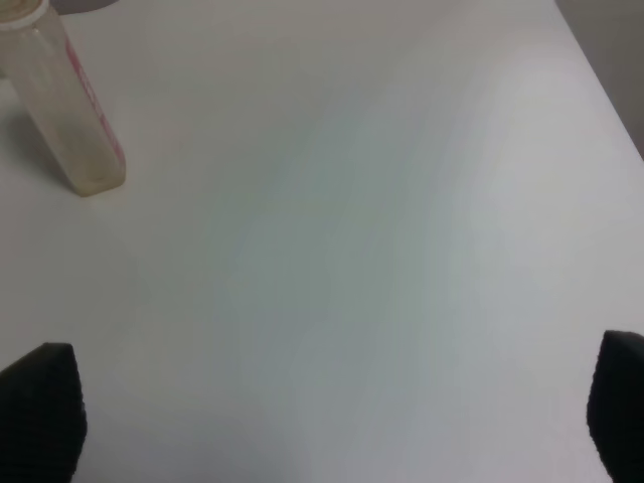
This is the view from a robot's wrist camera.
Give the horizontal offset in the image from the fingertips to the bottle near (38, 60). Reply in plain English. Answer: Approximately 164 mm left.
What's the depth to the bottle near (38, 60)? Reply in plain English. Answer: 348 mm, roughly.
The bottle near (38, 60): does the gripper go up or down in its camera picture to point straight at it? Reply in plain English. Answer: Camera frame says up.
